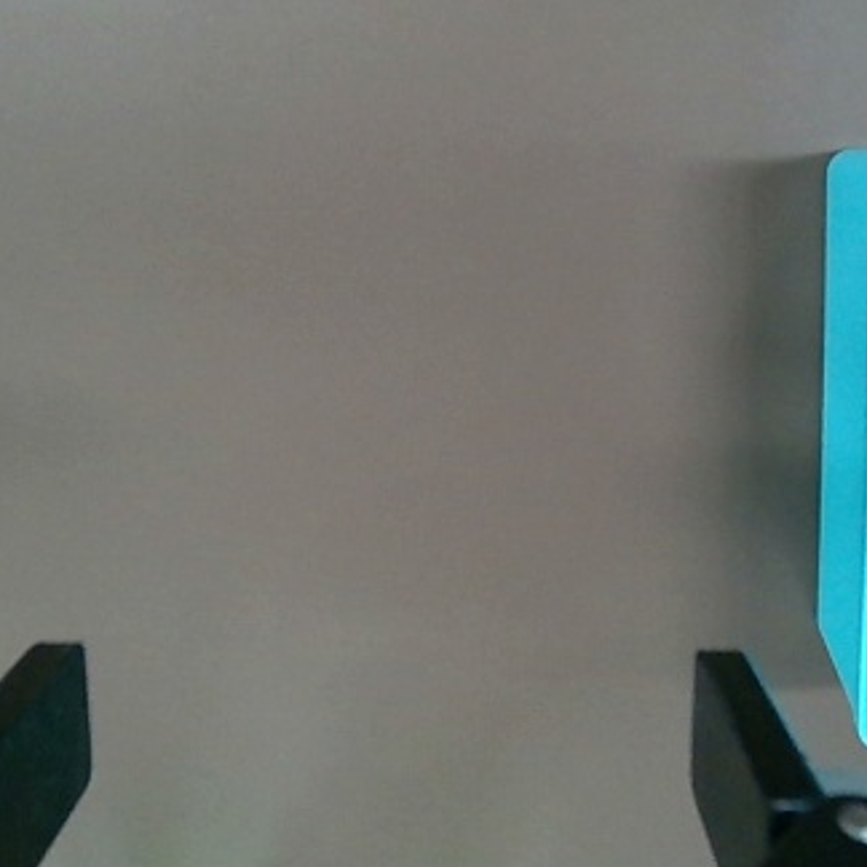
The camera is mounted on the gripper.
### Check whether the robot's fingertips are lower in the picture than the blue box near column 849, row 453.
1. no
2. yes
2.

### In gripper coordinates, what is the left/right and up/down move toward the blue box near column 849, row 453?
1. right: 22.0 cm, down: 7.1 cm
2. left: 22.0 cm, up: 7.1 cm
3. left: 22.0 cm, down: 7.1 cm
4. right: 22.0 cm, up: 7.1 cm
1.

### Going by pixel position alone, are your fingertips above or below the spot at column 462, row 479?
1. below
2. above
1.

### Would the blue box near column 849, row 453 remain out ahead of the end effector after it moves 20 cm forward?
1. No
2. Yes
2.

